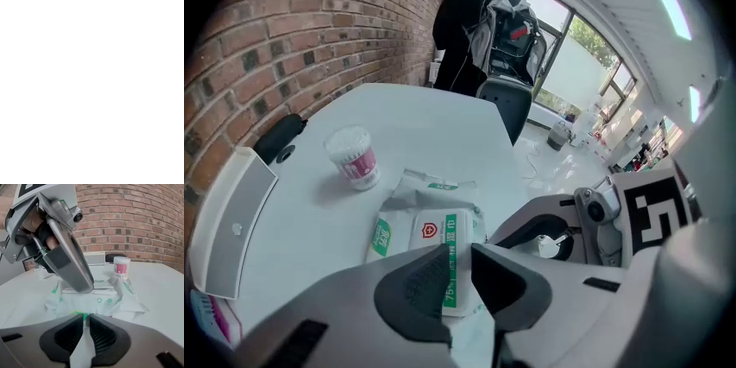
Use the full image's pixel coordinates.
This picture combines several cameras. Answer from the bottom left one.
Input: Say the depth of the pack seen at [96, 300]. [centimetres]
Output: 10.6 centimetres
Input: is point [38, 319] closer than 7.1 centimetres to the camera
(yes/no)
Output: No
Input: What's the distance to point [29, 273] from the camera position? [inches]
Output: 16.8 inches
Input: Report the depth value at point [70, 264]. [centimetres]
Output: 7.0 centimetres
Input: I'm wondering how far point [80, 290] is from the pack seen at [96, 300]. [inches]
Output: 1.3 inches
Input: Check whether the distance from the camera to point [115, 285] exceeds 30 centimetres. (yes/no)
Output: No
